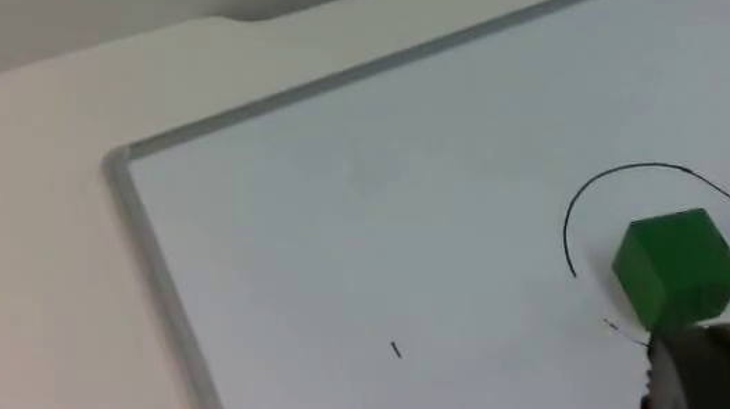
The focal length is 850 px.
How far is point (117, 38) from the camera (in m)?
0.73
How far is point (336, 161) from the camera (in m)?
0.62
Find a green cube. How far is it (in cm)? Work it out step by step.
Location: (680, 269)
Endpoints: (627, 294), (726, 242)
Size in pixels = √((726 − 627)² + (294 − 242)²) = 112 px
Physical size ≈ 6.8 cm
Distance from the camera = focal length × physical size / size in pixels = 850 × 6.8 / 112 = 51.6 cm
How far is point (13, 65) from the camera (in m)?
0.70
